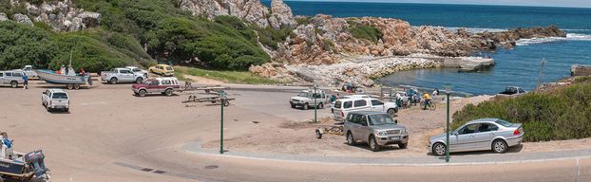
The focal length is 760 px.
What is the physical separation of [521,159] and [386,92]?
36.7m

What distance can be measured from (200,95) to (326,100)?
949 cm

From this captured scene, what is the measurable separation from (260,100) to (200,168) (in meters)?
24.7

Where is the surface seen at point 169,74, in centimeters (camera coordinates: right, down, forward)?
(-1134, -149, 6781)

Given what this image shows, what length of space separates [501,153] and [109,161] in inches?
614

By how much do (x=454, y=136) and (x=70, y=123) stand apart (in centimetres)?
2109

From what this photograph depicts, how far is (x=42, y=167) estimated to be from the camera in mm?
26432

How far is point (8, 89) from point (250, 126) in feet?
69.2

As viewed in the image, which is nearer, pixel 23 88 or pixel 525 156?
pixel 525 156

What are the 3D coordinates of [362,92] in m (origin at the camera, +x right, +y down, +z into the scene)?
(5.46, 0.11, 63.64)

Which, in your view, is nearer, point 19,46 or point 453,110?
point 453,110

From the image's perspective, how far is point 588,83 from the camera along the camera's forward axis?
41559 mm

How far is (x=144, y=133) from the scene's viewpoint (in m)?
39.5

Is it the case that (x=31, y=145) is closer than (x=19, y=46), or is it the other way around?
(x=31, y=145)

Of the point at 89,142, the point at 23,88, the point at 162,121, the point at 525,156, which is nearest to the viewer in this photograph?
the point at 525,156

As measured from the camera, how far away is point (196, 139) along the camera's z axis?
1474 inches

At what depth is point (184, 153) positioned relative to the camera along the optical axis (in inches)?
1323

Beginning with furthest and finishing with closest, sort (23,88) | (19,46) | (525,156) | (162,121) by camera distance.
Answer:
(19,46), (23,88), (162,121), (525,156)

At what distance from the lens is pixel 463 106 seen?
45.6 meters

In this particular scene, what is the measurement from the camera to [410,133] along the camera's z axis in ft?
122

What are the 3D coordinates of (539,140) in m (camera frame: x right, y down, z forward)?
(10.08, 2.07, 32.90)

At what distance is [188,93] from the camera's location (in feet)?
184

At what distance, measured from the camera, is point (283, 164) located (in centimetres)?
2986
